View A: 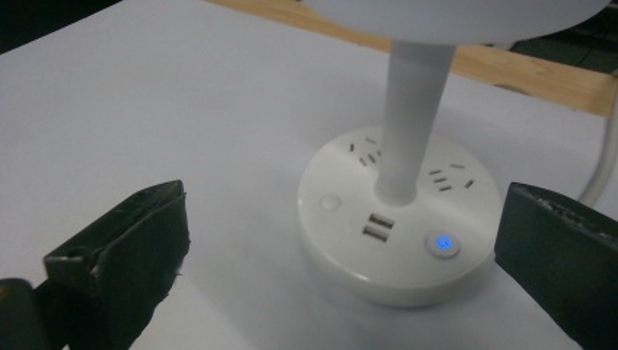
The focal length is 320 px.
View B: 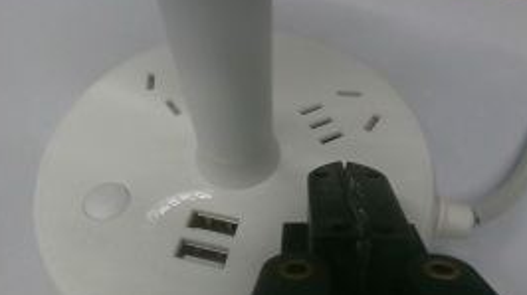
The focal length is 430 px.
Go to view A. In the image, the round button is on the right.
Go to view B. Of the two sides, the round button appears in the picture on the left.
